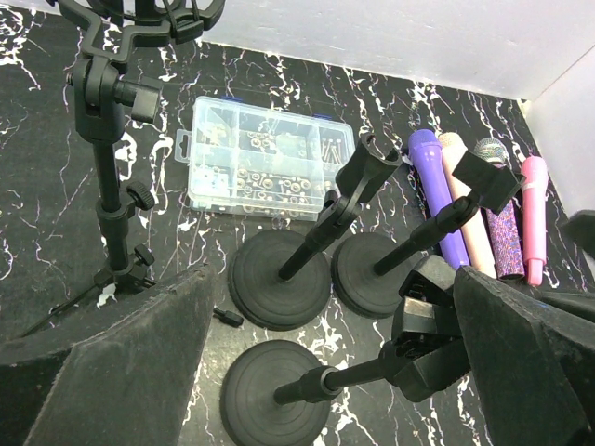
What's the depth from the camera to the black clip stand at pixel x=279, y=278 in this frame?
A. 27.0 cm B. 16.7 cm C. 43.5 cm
C.
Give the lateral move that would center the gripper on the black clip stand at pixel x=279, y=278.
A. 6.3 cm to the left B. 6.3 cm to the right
A.
